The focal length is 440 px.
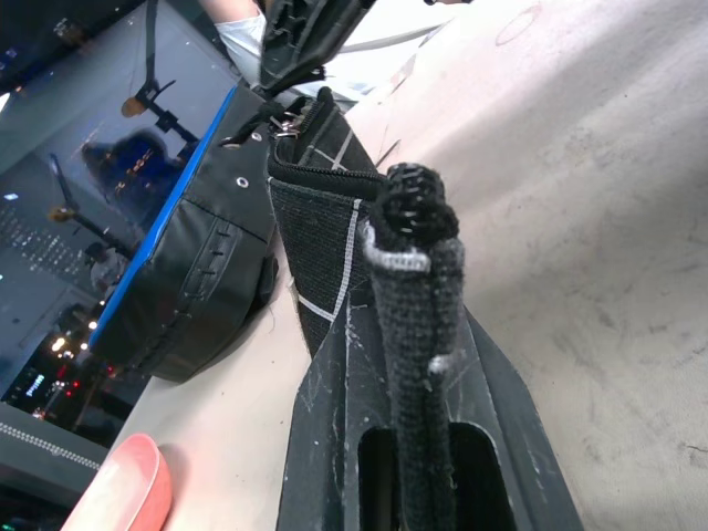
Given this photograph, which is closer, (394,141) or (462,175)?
(462,175)

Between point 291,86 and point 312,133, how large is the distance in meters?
0.024

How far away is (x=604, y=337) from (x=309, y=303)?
0.348ft

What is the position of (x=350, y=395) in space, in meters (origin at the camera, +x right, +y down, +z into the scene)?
(-0.001, 0.019, 0.066)

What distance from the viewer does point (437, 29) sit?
0.594 m

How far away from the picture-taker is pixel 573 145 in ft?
0.756

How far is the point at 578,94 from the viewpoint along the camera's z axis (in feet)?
0.836

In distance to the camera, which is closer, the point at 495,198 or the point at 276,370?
the point at 495,198

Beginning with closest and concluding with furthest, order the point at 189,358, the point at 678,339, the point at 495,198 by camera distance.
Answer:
the point at 678,339 < the point at 495,198 < the point at 189,358

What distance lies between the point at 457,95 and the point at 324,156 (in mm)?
279

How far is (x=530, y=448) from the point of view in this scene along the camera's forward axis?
6.1 centimetres

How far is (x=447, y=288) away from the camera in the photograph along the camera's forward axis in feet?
0.189

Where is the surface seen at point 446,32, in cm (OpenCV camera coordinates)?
(11.7, -30.3, 55.0)

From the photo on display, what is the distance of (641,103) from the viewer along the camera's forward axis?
21.2cm

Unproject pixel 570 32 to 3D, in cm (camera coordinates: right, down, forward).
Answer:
(15.3, -17.0, 30.6)

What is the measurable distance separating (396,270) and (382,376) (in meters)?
0.019

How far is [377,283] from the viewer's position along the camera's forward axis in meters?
0.060

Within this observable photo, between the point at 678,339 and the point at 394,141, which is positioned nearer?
the point at 678,339

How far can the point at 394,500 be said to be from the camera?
0.204 ft

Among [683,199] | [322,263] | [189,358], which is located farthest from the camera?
[189,358]

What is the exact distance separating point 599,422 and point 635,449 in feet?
0.043

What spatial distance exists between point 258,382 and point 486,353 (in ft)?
0.954

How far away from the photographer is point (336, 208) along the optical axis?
0.342ft
